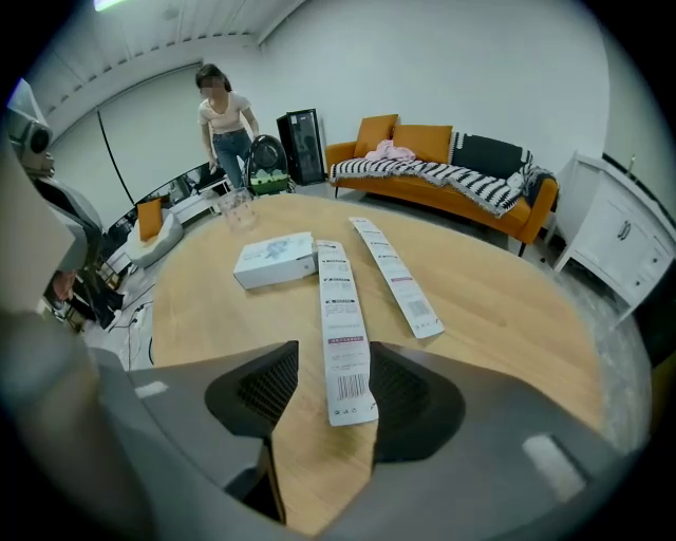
(1) What's the camera's distance to the spot at column 334, row 137? Answer in a sentence.
Solution: The z-distance from the camera to the spot at column 334, row 137 is 180.3 cm.
(2) Depth reading at the box at column 276, row 260? Answer in a sentence.
Solution: Relative to the camera, the box at column 276, row 260 sits at a depth of 20.2 cm.
(3) Is the spot at column 315, row 338 out past 8 cm from the camera? (Y/N)
Solution: Y
(4) Let me know how far beyond the spot at column 315, row 234 the spot at column 370, row 178 sits along the viewing direction. Answer in a sentence.
Solution: Relative to the spot at column 315, row 234, the spot at column 370, row 178 is further back by 82.9 cm.
(5) Along the optical axis, what's the offset from the spot at column 405, row 230 to the spot at column 255, row 176? Answer in a sentence.
Solution: Along the optical axis, the spot at column 255, row 176 is offset behind the spot at column 405, row 230 by 78.9 cm.
(6) How far away does the spot at column 280, row 283 sit from the point where this was shot? Answer in a sentence.
Solution: The spot at column 280, row 283 has a depth from the camera of 21.8 cm.
(7) How far is it from the spot at column 405, row 230 over to the box at column 276, row 260? Answer in a sentence.
Solution: The segment joining the spot at column 405, row 230 and the box at column 276, row 260 has a length of 22.0 cm.
